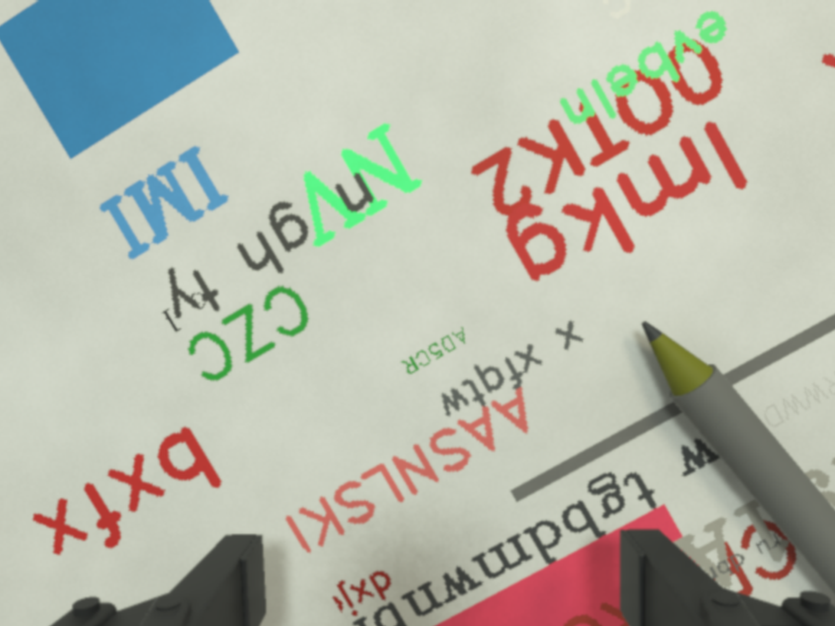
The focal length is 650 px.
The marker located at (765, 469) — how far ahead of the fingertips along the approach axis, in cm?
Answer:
1.7cm
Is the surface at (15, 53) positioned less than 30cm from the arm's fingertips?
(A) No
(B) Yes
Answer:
(B)
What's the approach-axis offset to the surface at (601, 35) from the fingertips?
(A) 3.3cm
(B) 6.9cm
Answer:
(A)
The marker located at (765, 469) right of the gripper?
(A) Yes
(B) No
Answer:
(A)
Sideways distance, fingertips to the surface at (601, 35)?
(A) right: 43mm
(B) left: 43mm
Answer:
(A)
